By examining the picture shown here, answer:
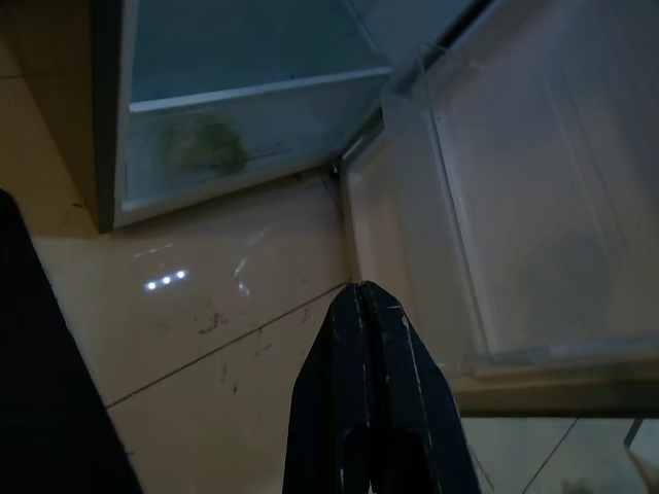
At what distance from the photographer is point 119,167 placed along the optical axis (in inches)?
20.28

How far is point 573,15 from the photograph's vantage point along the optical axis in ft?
1.56

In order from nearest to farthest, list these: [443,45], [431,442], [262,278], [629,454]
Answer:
[431,442], [443,45], [262,278], [629,454]

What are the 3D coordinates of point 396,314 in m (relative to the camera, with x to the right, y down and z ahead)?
(0.014, 0.014, 0.087)

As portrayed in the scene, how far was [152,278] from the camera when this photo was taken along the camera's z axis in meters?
0.72

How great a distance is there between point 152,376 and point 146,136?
1.278 feet

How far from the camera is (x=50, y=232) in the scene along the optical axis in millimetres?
658

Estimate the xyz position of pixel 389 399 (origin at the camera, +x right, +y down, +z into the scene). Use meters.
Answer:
(0.010, 0.026, 0.071)

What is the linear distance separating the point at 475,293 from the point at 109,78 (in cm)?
50.9

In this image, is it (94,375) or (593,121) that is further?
(94,375)

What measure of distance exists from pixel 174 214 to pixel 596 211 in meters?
0.68

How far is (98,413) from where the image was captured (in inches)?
24.12

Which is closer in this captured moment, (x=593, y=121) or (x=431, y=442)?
(x=431, y=442)

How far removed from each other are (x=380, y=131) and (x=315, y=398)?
764 mm

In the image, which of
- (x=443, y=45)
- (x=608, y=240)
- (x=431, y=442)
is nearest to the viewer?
(x=431, y=442)

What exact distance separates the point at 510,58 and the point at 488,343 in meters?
0.38

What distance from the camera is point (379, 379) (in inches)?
2.98

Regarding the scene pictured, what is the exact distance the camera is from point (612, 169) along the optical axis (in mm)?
463

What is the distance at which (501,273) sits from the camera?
572mm

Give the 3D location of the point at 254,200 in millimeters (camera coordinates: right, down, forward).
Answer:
(-161, -99, 863)

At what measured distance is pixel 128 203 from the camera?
2.069ft

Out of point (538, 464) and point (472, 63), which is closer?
point (472, 63)

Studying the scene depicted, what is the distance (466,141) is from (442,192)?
0.287 feet
